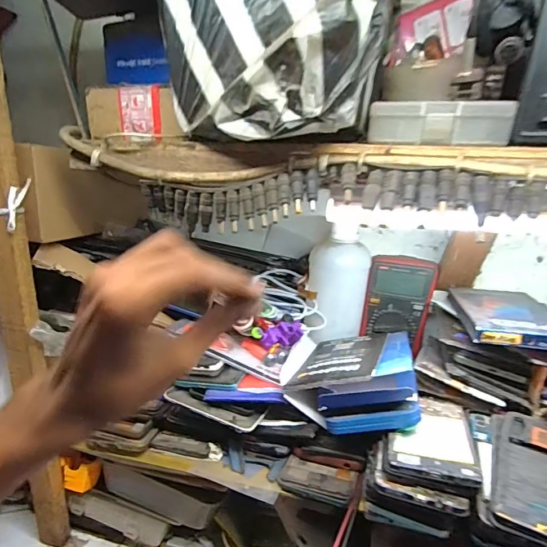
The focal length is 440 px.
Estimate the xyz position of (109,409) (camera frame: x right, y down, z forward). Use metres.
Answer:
(-0.091, 0.077, 0.231)

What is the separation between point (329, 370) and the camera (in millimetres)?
455

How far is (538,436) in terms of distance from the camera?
417 mm

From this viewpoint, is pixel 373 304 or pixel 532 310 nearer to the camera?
pixel 532 310

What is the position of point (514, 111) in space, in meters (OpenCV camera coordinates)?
(0.180, -0.116, 0.373)

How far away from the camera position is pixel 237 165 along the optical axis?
42.7 cm

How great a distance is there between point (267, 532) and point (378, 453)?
21.1cm

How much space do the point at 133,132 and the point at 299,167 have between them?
0.204 metres

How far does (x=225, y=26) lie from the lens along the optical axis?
399mm

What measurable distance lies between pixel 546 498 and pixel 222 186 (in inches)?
14.97

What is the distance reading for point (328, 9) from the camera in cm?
36.0

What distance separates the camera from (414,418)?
0.404 meters

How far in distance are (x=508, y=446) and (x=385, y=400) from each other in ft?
0.396

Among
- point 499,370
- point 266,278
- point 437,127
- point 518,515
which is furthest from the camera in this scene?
point 266,278

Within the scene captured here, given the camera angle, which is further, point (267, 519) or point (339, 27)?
point (267, 519)

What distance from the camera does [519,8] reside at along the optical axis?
1.219ft

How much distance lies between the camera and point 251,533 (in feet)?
1.621

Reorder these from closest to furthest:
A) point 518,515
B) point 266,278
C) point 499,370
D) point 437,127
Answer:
point 518,515
point 437,127
point 499,370
point 266,278

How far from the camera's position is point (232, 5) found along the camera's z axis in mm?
392

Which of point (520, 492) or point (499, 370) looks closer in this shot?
point (520, 492)

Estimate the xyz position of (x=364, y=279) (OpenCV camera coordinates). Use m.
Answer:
(0.120, 0.016, 0.615)

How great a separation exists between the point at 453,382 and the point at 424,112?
26.2cm

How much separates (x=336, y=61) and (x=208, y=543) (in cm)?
51.5
